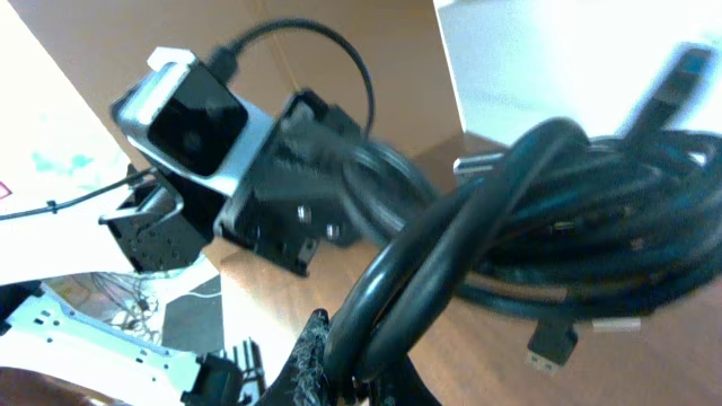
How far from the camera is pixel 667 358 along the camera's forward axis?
43.6 cm

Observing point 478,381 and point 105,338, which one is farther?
point 478,381

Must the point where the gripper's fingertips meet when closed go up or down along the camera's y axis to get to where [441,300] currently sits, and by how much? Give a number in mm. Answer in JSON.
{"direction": "up", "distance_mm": 17}

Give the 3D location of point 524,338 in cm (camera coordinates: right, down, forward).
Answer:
(23.6, 19.6, 51.8)

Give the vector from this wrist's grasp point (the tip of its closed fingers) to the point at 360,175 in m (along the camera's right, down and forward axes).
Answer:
(0.001, -0.046, 0.063)

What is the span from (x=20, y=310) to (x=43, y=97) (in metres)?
2.224

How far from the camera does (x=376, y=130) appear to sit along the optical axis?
101.2 cm

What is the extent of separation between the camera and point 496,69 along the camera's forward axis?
852 millimetres

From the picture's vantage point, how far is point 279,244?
0.211m

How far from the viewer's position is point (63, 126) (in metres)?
2.068

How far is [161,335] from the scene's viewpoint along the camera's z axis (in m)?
2.210

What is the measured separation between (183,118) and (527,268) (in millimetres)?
151

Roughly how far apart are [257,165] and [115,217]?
0.149 m

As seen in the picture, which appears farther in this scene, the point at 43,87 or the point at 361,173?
the point at 43,87

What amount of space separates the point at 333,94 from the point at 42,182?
2.147m

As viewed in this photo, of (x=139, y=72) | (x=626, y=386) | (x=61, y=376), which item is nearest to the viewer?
(x=61, y=376)

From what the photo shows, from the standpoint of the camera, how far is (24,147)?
6.638 ft

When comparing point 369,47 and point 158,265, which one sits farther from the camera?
point 369,47

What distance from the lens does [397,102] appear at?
1007 mm

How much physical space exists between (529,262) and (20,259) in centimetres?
39.7

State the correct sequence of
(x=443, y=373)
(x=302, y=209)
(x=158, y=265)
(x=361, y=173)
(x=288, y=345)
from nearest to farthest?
(x=361, y=173) < (x=302, y=209) < (x=158, y=265) < (x=443, y=373) < (x=288, y=345)

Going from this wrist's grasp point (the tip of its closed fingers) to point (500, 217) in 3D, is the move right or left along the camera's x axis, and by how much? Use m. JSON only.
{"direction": "right", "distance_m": 0.026}

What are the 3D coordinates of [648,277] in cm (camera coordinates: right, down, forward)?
(6.7, 1.8, 8.4)

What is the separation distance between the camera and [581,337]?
19.28 inches

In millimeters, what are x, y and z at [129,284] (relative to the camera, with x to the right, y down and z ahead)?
(-1551, 565, 2463)

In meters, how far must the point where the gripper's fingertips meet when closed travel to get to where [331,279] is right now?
0.693

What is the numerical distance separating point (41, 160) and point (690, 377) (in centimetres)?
278.9
